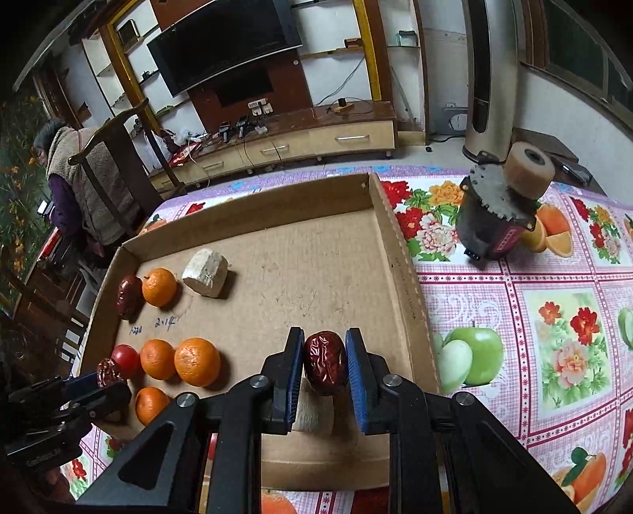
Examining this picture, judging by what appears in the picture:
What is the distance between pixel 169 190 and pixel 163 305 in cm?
116.2

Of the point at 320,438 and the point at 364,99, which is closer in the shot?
the point at 320,438

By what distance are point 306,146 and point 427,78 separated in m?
1.05

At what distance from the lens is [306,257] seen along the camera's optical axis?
0.19 meters

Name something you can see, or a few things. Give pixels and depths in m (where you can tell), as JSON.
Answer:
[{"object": "pale cut block", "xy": [315, 411], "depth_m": 0.106}, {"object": "floral tablecloth", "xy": [534, 336]}]

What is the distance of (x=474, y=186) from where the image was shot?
0.444 ft

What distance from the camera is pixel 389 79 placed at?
1.34m

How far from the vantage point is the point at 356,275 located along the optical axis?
173 mm

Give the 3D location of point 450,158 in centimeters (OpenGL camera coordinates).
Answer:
(94.4, 84.4, -149.1)

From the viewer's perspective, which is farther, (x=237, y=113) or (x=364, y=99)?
(x=237, y=113)

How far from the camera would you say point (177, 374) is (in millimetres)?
155

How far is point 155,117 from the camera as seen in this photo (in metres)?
1.67

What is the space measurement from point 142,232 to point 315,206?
0.28m

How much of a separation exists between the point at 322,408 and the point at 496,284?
0.15 meters

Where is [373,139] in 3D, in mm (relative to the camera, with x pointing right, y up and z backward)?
(342, 904, -1463)

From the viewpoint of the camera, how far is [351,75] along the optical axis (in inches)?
55.91

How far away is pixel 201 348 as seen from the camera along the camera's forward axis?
0.14 meters

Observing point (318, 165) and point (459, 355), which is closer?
point (459, 355)
